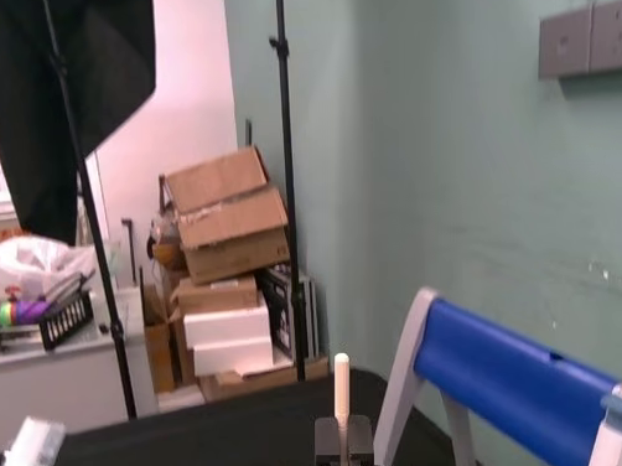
depth at pixel (457, 293) - 104.4 centimetres
the black stand at pixel (286, 138) depth value - 110.9 centimetres
pixel (181, 319) camera distance - 178.2 centimetres
depth reading for pixel (460, 429) - 48.8 centimetres
closest to lens, pixel (129, 410) or pixel (455, 68) - pixel (455, 68)
